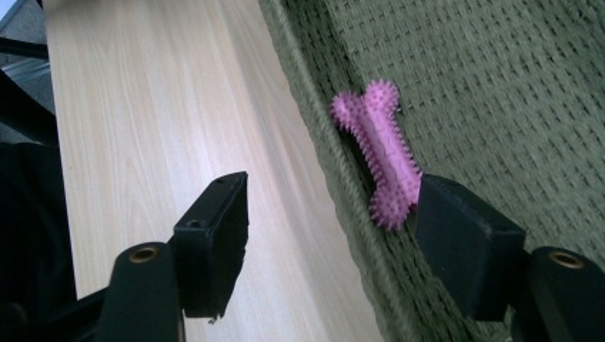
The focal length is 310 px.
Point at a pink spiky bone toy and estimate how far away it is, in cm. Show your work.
Pixel: (378, 153)
Edges: (362, 95), (406, 215)
Size in the image = sqrt((406 - 362)^2 + (215 - 95)^2) = 128 px
Real size: about 10.1 cm
Depth = focal length * real size / size in the image = 310 * 10.1 / 128 = 24.5 cm
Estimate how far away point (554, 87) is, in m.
0.260
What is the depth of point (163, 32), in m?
0.339
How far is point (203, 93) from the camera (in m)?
0.311
